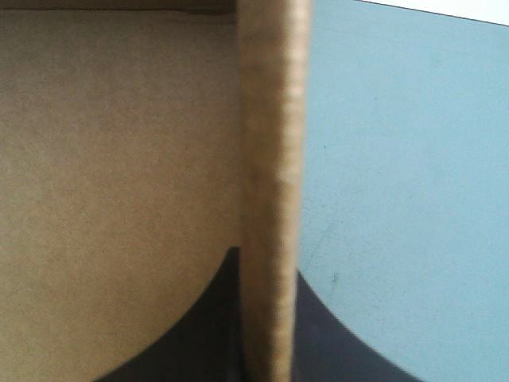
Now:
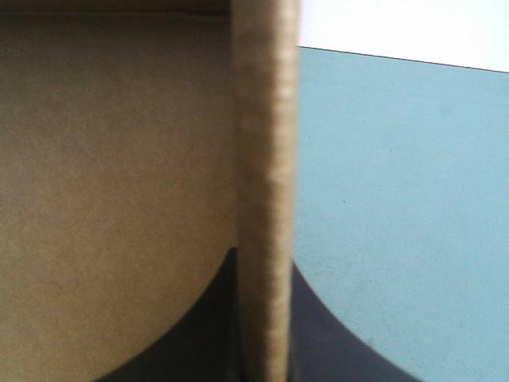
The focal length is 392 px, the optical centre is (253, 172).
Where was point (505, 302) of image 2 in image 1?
[471, 249]
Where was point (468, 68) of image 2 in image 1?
[464, 18]
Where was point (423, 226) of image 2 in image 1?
[399, 174]
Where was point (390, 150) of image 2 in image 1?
[374, 99]
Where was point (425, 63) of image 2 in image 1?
[421, 11]
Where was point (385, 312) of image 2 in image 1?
[353, 252]
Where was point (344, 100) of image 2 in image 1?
[334, 47]
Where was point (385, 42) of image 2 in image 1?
out of view
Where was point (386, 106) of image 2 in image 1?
[375, 54]
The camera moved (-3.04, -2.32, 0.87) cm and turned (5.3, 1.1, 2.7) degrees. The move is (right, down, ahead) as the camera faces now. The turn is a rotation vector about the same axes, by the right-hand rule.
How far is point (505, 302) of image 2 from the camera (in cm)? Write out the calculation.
Same point in image 1: (471, 249)
Lens distortion: small
Corrected for the turn = (471, 249) rotated by (-5.3, -1.1, -2.7) degrees = (470, 276)
Parallax in x = 470 - 505 = -35 px
Pixels from centre = 470 - 253 = 217 px
Depth = (focal length · move right - pixels from centre · move ahead) / parallax = (392 · (-3.04) - 217 · 0.87) / (-35) = (-1191.68 - 188.79) / (-35) = -1380.47 / (-35) = 39.4 cm
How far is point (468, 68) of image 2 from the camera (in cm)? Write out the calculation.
Same point in image 1: (464, 18)
Lens distortion: small
Corrected for the turn = (464, 18) rotated by (-5.3, -1.1, -2.7) degrees = (442, 51)
Parallax in x = 442 - 468 = -26 px
Pixels from centre = 442 - 253 = 189 px
Depth = (focal length · move right - pixels from centre · move ahead) / parallax = (392 · (-3.04) - 189 · 0.87) / (-26) = (-1191.68 - 164.43) / (-26) = -1356.11 / (-26) = 52.2 cm
